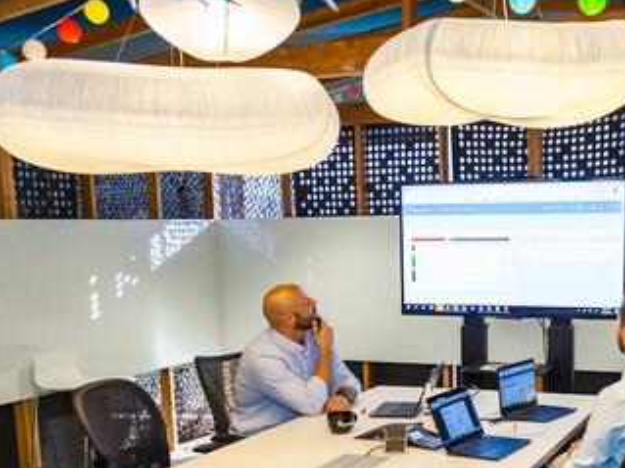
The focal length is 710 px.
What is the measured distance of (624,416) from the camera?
6.70 feet

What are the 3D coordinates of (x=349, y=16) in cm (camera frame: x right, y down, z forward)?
(24, -132, 440)

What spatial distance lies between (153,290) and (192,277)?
0.36m

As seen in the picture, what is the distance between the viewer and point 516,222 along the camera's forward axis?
147 inches

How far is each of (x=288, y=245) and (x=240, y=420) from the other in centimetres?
206

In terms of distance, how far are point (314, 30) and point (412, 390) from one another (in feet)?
8.30

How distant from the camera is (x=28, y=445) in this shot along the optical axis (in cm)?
442

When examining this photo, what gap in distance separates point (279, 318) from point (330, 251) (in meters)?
1.86

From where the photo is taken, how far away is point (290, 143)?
2.24 m

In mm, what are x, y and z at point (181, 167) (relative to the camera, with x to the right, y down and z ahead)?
(-404, -209, 2374)

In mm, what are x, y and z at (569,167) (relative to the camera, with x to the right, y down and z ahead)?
(1657, -434, 4423)

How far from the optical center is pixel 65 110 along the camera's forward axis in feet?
6.53

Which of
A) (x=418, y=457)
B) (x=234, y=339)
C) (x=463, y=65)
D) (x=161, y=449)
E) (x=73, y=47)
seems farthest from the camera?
(x=234, y=339)

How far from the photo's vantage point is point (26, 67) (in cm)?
204

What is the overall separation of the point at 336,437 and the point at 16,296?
230 centimetres

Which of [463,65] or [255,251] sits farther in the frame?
[255,251]

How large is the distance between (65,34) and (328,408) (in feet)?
5.90

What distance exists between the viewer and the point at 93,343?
4597 millimetres

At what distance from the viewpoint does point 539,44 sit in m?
1.87

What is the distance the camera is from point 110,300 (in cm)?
471

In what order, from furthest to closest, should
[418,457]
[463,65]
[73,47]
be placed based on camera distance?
[73,47], [418,457], [463,65]

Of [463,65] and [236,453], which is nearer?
[463,65]

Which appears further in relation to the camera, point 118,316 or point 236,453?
point 118,316
